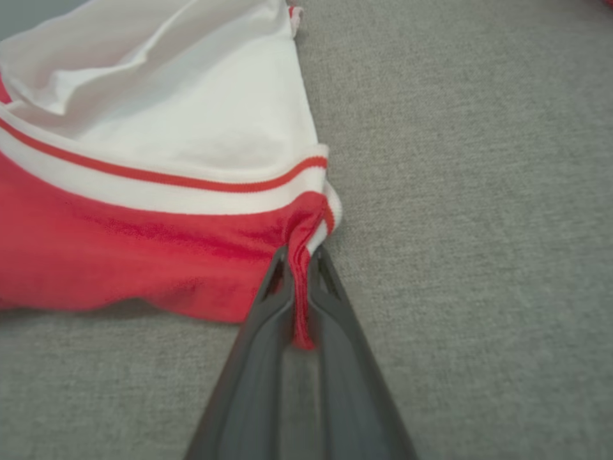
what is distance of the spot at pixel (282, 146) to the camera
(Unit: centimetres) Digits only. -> 11.5
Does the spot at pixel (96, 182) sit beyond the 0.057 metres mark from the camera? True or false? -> True.
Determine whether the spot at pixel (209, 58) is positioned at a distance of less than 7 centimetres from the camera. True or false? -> False.
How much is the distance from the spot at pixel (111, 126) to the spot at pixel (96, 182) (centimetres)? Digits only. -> 3.0
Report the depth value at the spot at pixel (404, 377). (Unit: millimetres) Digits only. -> 86
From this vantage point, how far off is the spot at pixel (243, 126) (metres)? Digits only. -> 0.119
